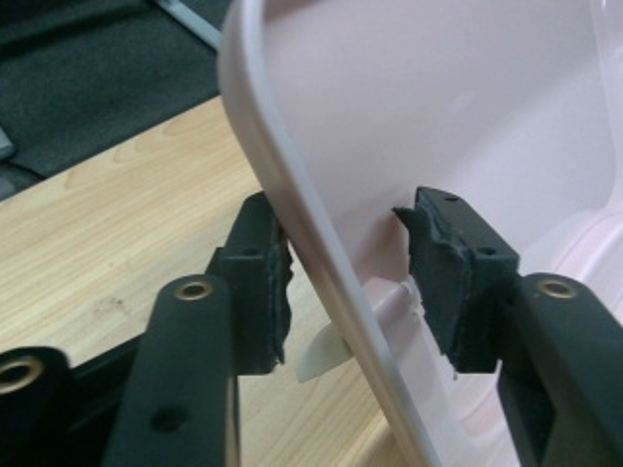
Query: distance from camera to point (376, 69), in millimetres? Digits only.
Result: 133
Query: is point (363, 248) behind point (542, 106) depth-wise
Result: no
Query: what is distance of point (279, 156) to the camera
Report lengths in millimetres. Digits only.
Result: 87
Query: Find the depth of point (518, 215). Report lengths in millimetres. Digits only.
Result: 184
